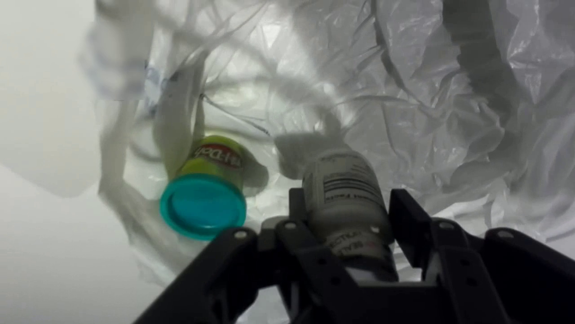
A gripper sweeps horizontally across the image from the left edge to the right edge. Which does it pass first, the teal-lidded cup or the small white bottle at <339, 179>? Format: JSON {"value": "the teal-lidded cup"}
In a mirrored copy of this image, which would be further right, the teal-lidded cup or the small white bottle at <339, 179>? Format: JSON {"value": "the teal-lidded cup"}
